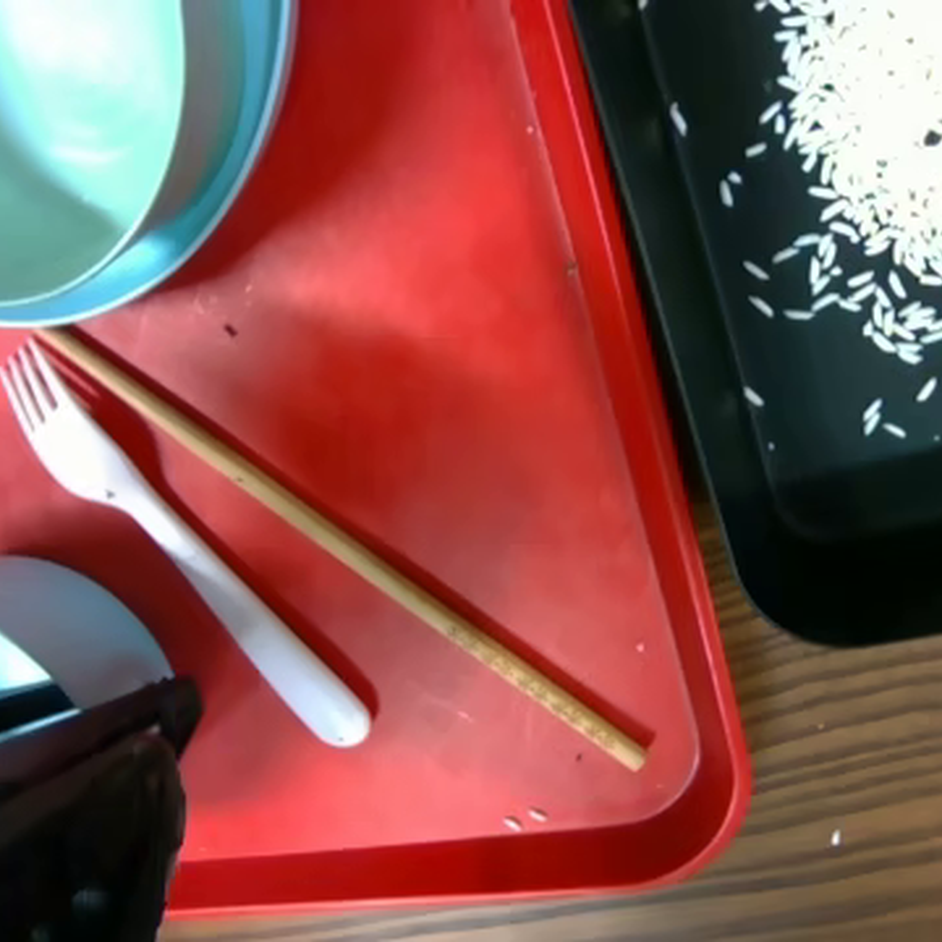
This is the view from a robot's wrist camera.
Measure how far the pale blue bowl at (x=171, y=239) is from the gripper's fingertips.
Options: 8.8 centimeters | 17.5 centimeters
Answer:
17.5 centimeters
Give me the fingertip distance to the fork at (x=79, y=453).
Options: 21.7 centimeters | 10.0 centimeters | 4.6 centimeters | 2.1 centimeters
Answer:
21.7 centimeters
